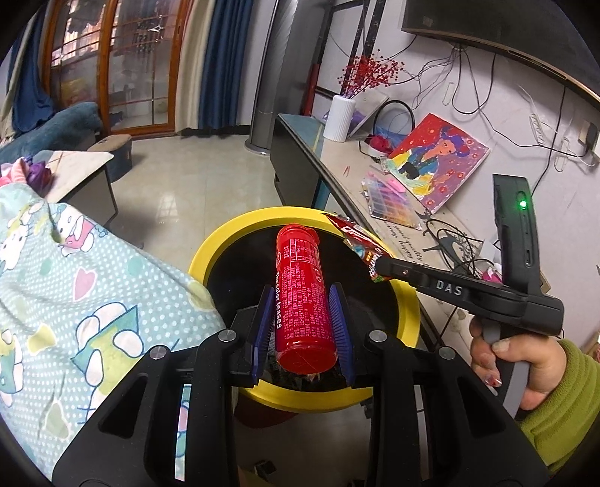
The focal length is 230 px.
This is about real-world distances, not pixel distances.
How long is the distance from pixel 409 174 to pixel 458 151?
195 mm

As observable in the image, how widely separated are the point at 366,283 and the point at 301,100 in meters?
1.674

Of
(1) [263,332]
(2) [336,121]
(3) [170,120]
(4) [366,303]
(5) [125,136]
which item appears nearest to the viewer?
(1) [263,332]

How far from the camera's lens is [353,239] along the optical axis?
23.0 centimetres

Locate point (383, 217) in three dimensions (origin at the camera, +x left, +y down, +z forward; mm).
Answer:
(-195, -50, 517)

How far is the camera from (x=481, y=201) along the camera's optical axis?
1.820ft

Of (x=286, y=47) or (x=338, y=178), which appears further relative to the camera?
(x=286, y=47)

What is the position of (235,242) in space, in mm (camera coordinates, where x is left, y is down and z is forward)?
(84, 5, 294)

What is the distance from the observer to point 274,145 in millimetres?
1179

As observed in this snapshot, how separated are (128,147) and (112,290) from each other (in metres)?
1.540

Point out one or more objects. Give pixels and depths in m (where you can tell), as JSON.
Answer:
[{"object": "white ribbed vase", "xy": [338, 118], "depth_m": 0.839}, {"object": "cartoon-print blanket", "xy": [75, 300]}, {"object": "painted portrait canvas", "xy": [439, 165], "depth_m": 0.616}]

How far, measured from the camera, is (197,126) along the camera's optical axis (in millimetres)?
1617

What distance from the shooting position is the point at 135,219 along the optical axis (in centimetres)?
92.8

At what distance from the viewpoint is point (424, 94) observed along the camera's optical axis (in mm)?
668

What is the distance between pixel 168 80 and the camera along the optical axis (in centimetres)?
148.4

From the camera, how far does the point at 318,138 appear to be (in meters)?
0.882

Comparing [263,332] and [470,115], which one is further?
[470,115]

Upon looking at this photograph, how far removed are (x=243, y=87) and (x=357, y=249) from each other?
1.973 m
